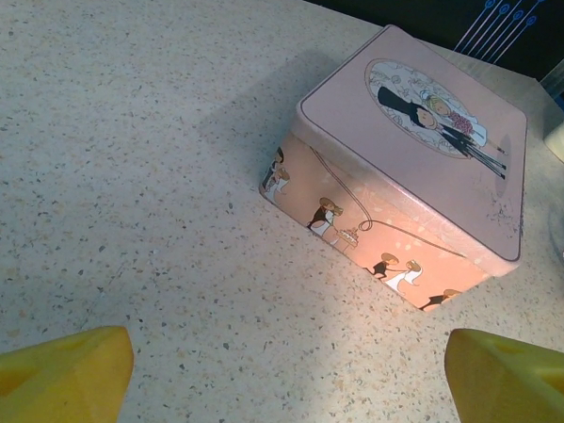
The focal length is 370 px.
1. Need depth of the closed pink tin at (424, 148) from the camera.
Estimated at 26.6 centimeters.
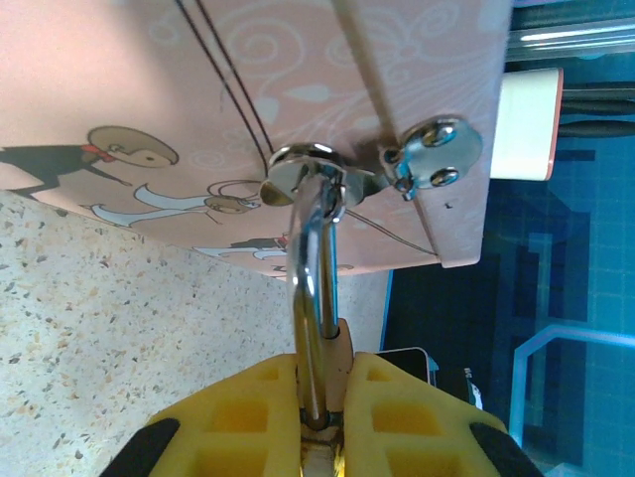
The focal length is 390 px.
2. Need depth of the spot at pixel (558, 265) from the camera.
Estimated at 60.9 centimeters.
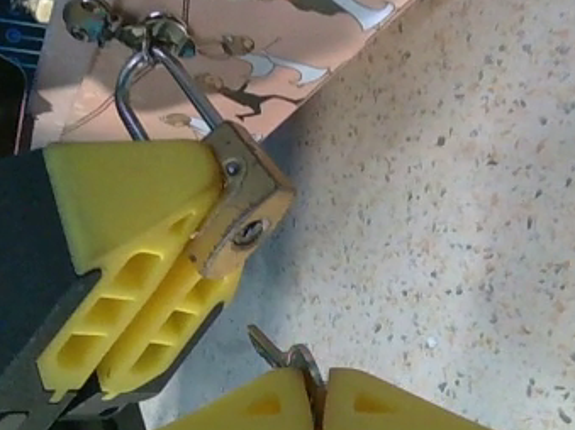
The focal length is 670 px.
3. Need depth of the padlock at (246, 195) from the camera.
Estimated at 15.3 centimeters.
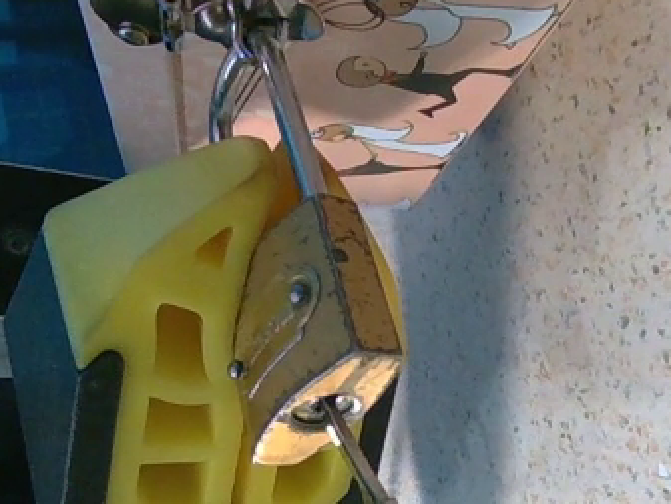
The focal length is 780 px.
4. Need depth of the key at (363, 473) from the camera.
Estimated at 10.0 centimeters.
